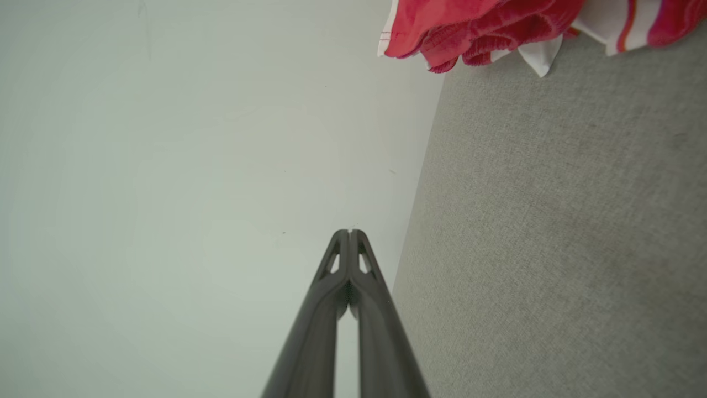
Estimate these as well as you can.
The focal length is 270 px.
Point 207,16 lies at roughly 40 centimetres from the camera.
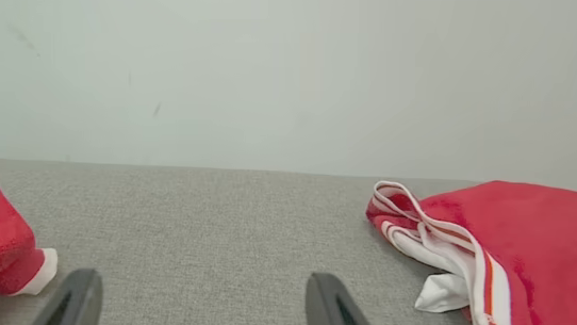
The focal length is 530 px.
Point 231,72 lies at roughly 63 centimetres from the camera.
